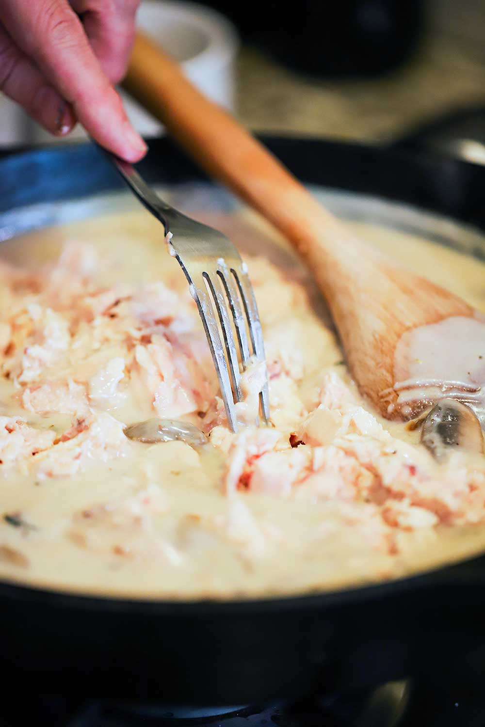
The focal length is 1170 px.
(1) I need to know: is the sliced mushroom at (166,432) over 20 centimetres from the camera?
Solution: yes
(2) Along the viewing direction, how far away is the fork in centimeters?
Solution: 36.8
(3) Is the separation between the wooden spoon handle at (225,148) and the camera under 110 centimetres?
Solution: yes
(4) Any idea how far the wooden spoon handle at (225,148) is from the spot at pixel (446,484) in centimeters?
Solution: 19.5
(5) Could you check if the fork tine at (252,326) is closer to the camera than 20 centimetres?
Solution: no
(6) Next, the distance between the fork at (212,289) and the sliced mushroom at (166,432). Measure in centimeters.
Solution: 4.7
